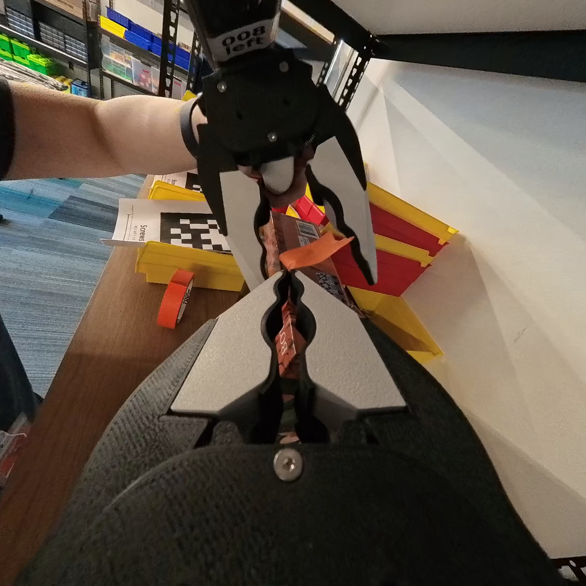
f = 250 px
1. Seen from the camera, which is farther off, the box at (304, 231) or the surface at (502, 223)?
I think the surface at (502, 223).
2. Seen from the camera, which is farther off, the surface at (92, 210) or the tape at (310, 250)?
I think the surface at (92, 210).
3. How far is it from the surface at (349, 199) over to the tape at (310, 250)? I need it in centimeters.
Looks like 4.5 centimeters.
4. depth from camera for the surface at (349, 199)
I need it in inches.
The camera is 6.4 inches from the surface at (349, 199).
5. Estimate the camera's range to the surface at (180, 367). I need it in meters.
It's 0.076 meters away.
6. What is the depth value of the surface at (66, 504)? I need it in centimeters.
It's roughly 23.1 centimeters from the lens.
